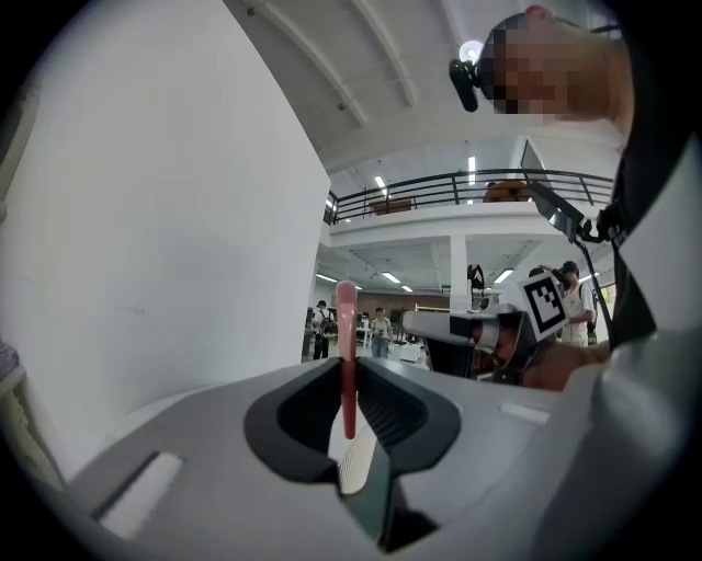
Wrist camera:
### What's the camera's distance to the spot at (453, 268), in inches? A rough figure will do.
About 82 in

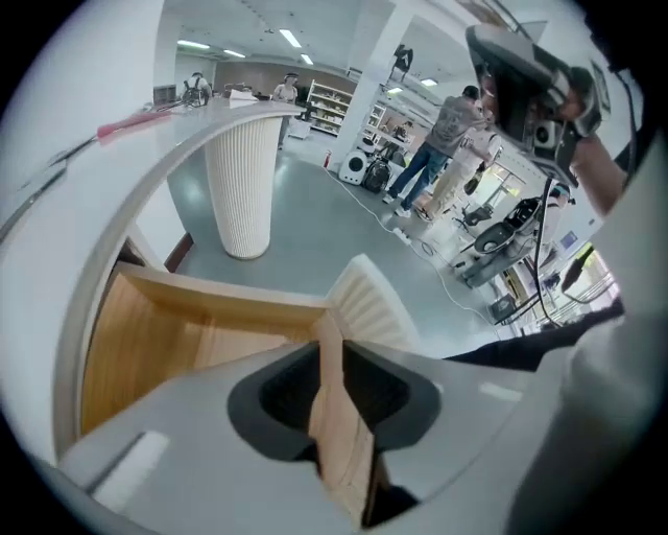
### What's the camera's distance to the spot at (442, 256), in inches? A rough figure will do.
About 65 in

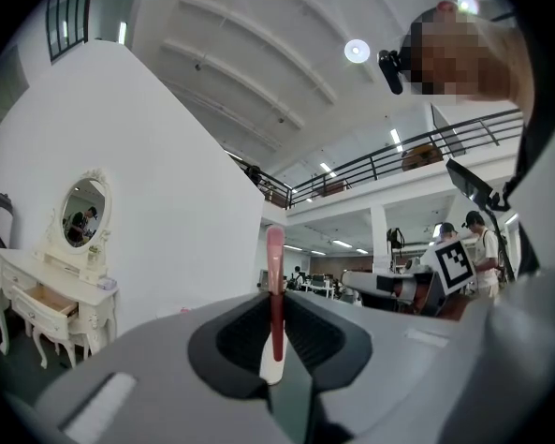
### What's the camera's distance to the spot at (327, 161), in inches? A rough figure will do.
About 245 in

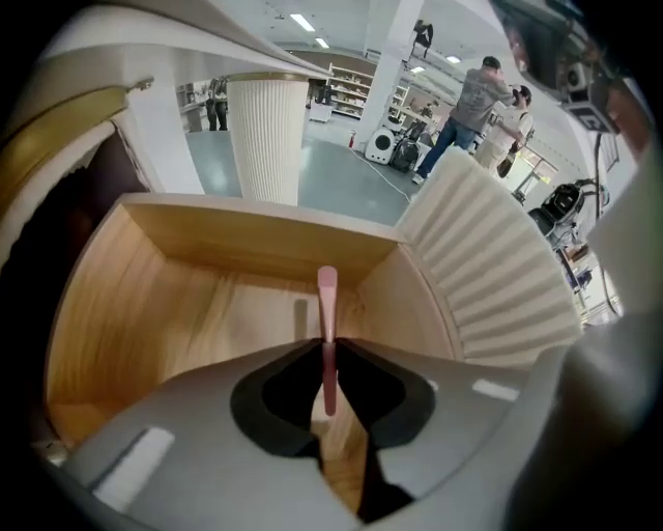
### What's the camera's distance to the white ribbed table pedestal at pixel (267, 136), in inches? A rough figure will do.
About 17 in

